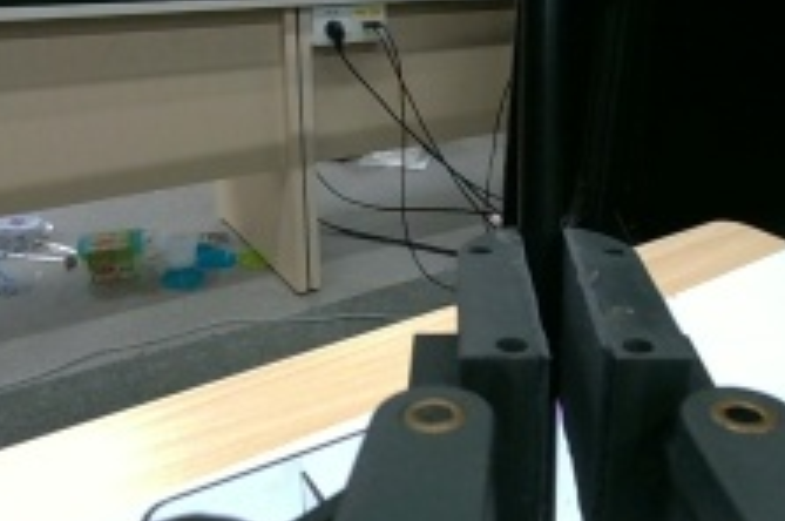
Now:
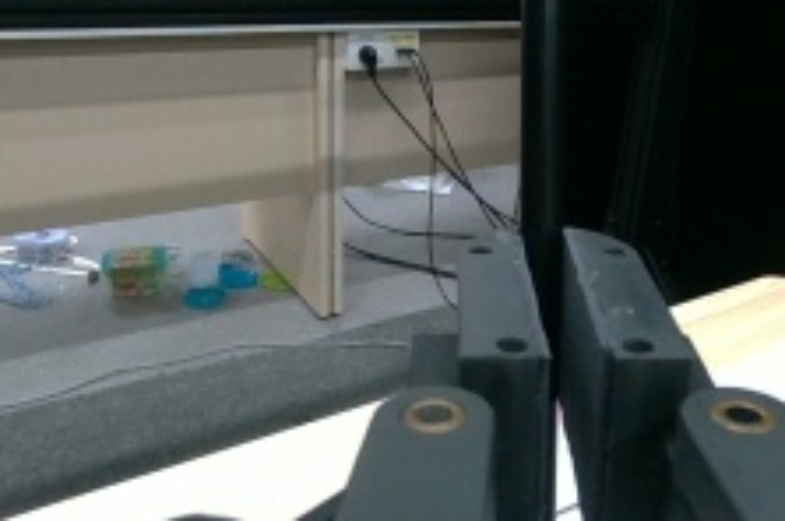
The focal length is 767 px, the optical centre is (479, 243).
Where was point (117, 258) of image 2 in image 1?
[94, 242]
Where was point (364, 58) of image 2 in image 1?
[330, 33]
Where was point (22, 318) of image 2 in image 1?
[0, 305]
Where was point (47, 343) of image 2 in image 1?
[26, 328]
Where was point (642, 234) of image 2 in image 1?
[610, 197]
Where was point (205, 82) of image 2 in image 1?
[173, 61]
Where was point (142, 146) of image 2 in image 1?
[112, 127]
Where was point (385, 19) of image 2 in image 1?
out of view
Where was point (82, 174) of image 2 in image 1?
[53, 156]
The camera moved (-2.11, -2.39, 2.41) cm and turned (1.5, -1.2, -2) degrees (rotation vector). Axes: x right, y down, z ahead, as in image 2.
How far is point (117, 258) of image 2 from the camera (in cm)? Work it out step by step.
In image 1: (94, 242)
Lens distortion: small
Corrected for the turn = (94, 242) rotated by (-1.5, 1.2, 2) degrees = (114, 249)
Shift in y = 249 - 258 = -9 px, too small to triangulate
Estimated depth ≈ 190.5 cm
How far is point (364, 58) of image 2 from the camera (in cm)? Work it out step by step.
In image 1: (330, 33)
Lens distortion: small
Corrected for the turn = (330, 33) rotated by (-1.5, 1.2, 2) degrees = (355, 50)
Shift in x = 355 - 364 = -9 px, too small to triangulate
Estimated depth ≈ 157.9 cm
